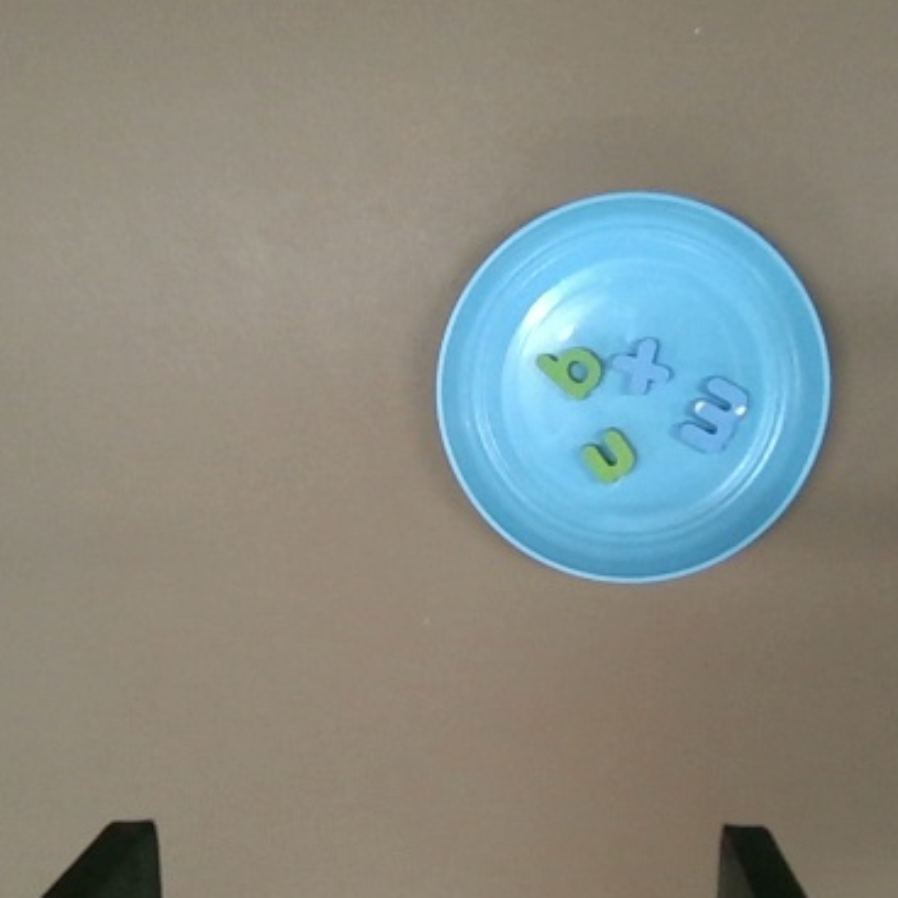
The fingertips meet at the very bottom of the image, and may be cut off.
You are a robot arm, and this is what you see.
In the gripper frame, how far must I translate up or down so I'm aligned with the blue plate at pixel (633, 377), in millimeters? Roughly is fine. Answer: up by 109 millimetres
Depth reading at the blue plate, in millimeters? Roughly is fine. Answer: approx. 496 millimetres
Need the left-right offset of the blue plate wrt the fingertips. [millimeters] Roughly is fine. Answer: right by 80 millimetres
